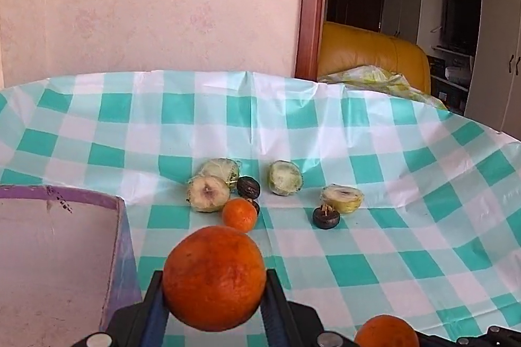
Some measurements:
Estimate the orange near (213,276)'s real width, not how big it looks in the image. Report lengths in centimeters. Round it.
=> 3 cm
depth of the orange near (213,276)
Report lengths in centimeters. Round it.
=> 10 cm
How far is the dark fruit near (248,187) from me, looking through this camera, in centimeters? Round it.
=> 49 cm
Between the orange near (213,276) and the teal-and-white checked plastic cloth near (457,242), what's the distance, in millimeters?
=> 498 mm
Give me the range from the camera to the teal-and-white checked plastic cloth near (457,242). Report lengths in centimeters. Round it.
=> 41 cm
